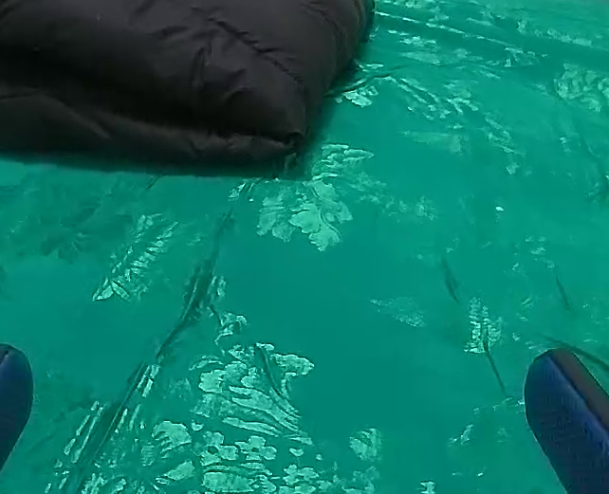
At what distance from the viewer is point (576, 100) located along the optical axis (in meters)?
0.48

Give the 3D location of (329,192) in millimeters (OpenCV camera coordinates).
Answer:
(15, -32, 343)

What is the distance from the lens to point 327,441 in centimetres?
21.0

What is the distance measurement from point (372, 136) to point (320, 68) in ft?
0.20

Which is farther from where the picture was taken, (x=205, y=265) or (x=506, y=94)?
(x=506, y=94)

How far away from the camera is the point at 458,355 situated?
247 millimetres

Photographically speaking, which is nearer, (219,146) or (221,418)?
(221,418)

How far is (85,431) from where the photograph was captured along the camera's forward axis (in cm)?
20.3

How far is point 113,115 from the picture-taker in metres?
0.35

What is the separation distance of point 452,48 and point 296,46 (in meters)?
0.26

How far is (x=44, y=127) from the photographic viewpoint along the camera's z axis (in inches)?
14.01

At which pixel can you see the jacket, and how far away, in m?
(155, 43), 0.327 m

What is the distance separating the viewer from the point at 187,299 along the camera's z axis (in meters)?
0.27

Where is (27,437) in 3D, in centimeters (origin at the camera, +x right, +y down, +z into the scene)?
(-10.4, 7.5, 19.7)

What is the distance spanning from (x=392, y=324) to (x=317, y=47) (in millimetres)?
239

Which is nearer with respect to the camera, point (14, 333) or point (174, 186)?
point (14, 333)

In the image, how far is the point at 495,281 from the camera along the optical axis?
0.939 ft

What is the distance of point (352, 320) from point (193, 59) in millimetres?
184
